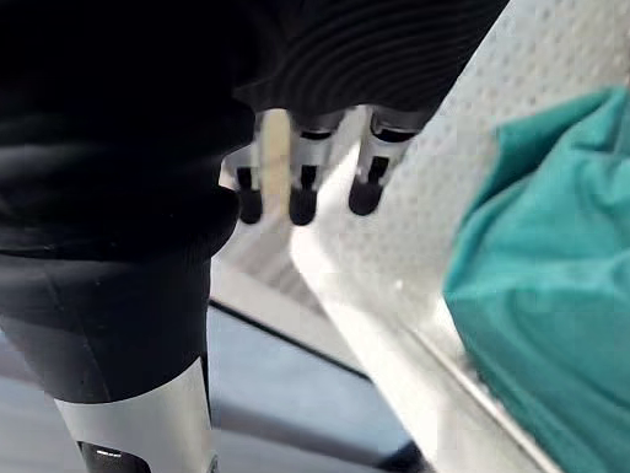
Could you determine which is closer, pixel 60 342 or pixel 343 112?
pixel 60 342

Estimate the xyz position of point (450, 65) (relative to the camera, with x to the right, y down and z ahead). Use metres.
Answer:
(0.024, -0.030, 0.071)

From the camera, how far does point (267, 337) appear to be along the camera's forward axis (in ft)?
1.21

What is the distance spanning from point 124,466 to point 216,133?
0.06 metres

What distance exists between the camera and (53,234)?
0.04 metres

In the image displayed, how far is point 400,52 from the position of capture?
6.5 cm

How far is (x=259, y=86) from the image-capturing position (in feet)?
0.22

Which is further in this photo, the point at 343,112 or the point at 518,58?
the point at 518,58

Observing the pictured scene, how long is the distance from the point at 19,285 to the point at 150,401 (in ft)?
0.09

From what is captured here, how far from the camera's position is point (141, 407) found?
5.8 cm

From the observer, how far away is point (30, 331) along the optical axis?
48 mm

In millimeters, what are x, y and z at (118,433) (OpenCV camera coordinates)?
(-33, 33, 58)

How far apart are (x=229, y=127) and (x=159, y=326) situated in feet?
0.10

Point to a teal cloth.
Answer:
(569, 290)

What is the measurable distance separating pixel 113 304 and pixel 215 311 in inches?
11.83

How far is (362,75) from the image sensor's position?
69 mm

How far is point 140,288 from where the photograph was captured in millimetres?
50

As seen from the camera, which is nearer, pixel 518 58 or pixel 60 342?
pixel 60 342
